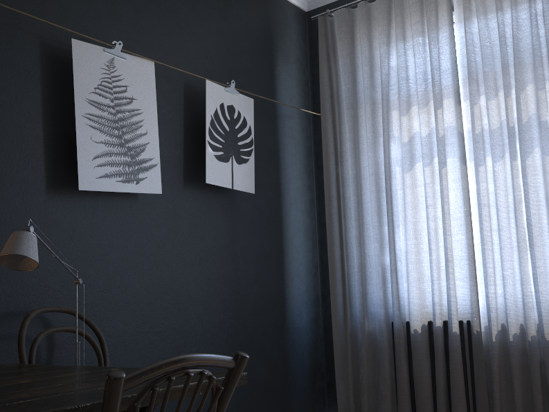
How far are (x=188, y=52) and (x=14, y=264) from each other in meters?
1.82

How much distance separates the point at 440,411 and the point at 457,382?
0.21m

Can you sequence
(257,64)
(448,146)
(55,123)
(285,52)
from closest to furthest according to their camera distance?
(55,123) < (448,146) < (257,64) < (285,52)

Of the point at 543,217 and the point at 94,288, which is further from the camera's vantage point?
the point at 543,217

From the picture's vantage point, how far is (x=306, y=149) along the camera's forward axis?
4227 mm

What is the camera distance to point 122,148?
2.82 m

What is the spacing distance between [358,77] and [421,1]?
59cm

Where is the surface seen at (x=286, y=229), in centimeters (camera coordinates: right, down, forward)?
(8, 15, 393)

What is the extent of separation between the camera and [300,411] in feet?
12.5

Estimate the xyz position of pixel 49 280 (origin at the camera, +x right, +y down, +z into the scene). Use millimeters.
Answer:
(-925, 305, 2550)

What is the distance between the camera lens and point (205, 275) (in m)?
3.29

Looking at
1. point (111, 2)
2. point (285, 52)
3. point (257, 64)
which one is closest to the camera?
point (111, 2)

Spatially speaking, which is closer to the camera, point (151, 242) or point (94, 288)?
point (94, 288)

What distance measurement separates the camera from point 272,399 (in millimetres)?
3599

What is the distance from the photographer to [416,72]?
145 inches

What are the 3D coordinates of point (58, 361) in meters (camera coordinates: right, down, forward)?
(-0.89, 0.64, 2.53)

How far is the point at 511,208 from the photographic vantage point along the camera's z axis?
3262mm

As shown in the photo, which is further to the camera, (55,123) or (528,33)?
(528,33)

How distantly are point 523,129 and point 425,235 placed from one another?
0.80m

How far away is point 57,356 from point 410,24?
8.98ft

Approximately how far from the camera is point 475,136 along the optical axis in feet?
11.0

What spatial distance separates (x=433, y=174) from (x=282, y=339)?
4.41 ft

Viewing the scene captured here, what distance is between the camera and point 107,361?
8.23 ft
